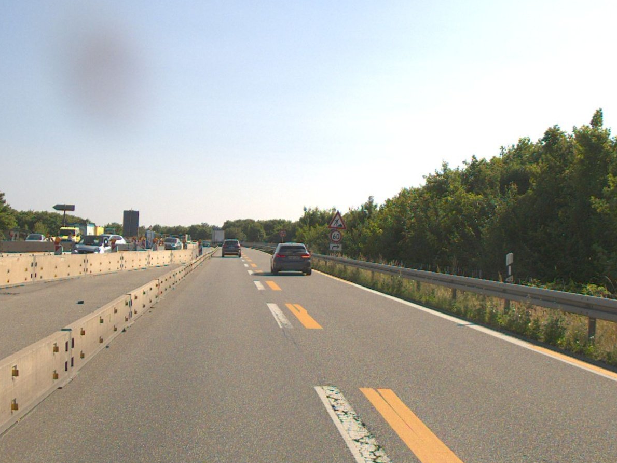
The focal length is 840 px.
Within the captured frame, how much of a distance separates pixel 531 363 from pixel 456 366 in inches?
41.7

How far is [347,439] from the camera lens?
6.46 meters

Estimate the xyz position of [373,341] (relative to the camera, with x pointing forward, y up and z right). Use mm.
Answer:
(12942, -1606, 991)

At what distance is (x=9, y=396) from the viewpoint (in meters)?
6.35

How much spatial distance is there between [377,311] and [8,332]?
8.38 metres

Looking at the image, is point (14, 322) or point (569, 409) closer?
point (569, 409)

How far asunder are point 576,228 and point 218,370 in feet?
61.6

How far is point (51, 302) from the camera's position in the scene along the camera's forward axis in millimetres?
18726

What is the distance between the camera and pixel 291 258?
37.8 meters

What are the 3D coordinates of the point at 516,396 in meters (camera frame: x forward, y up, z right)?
(8.48, -1.57, 2.06)

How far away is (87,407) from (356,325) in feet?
27.4

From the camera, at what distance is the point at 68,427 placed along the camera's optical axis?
21.3ft

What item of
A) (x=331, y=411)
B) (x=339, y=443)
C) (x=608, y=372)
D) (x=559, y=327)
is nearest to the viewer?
(x=339, y=443)

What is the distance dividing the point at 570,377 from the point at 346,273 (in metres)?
27.6

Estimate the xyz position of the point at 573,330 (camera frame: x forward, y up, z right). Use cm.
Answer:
(1427, -157, 439)

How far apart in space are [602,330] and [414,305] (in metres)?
6.83

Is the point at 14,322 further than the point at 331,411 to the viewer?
Yes

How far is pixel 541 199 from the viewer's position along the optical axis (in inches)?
1128

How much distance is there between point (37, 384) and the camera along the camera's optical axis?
23.8ft

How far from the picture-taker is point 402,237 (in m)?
47.9

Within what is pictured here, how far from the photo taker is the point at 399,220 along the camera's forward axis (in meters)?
48.9

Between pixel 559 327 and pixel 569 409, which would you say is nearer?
pixel 569 409

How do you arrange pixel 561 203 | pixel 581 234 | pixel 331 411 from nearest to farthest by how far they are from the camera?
pixel 331 411
pixel 581 234
pixel 561 203
